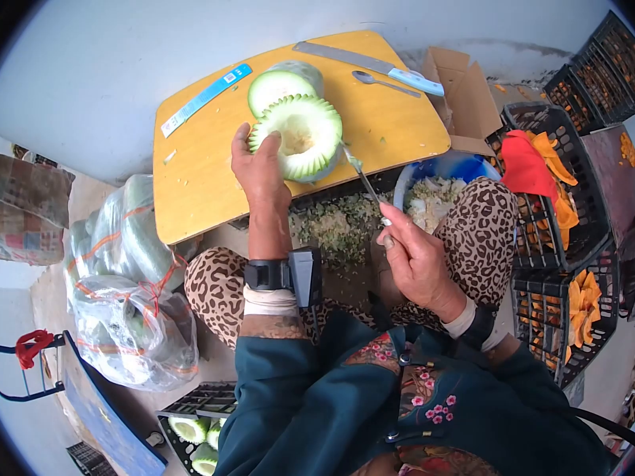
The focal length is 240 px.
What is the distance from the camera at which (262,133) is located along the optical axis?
0.992ft

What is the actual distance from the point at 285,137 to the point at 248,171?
0.306 feet

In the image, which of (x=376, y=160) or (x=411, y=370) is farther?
(x=376, y=160)

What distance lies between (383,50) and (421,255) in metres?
0.479

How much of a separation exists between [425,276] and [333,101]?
0.360 metres

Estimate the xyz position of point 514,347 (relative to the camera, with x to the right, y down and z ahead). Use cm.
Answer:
(27.6, 15.3, 23.4)

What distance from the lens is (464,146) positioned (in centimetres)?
46.2

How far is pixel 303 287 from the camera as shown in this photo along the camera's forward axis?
0.277 metres

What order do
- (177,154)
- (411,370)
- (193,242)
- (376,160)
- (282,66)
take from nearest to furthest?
1. (411,370)
2. (282,66)
3. (376,160)
4. (177,154)
5. (193,242)

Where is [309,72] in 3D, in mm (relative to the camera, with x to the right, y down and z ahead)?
(-16, -257, 315)

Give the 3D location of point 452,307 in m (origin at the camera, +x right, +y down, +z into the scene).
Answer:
(0.165, 0.084, 0.257)

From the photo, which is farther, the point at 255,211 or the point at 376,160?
the point at 376,160

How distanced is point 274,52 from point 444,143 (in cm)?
43.8

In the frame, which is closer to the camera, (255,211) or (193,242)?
(255,211)

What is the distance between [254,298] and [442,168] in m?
0.611

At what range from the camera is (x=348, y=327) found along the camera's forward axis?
372 millimetres

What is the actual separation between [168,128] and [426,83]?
0.567 meters

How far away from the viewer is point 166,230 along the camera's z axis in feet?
1.349

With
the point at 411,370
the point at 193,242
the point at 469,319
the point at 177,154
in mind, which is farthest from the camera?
the point at 193,242

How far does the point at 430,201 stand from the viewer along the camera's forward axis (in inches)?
24.11

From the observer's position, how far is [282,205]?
0.975 ft

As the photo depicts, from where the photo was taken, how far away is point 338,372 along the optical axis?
229 millimetres

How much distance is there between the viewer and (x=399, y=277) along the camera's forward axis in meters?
0.266
